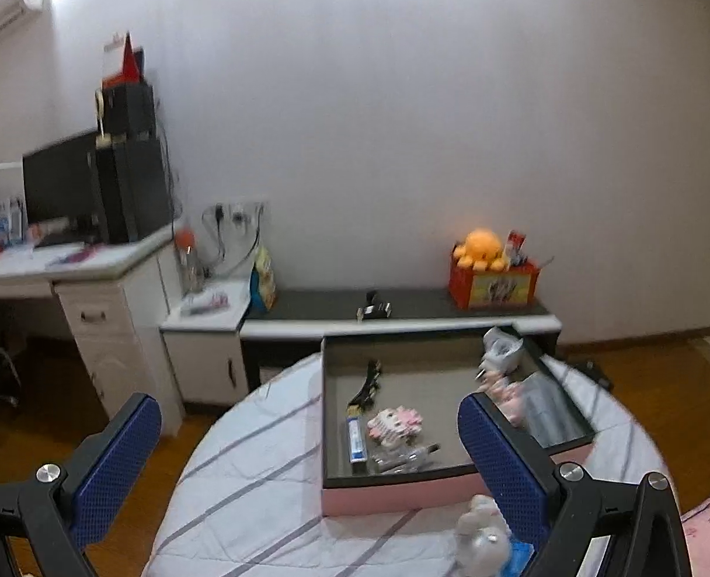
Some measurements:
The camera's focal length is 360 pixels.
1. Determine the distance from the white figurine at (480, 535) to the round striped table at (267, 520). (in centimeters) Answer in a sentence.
Measured point to point, the white figurine at (480, 535) and the round striped table at (267, 520) are 18.7 centimeters apart.
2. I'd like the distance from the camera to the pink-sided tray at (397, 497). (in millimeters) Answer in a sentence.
The depth of the pink-sided tray at (397, 497) is 277 millimeters.
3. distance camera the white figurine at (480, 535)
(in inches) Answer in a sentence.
In camera coordinates, the white figurine at (480, 535) has a depth of 8.8 inches.
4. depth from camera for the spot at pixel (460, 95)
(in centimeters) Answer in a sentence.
From the lens, the spot at pixel (460, 95) is about 121.3 centimeters away.
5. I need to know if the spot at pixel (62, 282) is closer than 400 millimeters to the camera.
no
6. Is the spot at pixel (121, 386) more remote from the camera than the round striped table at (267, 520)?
yes
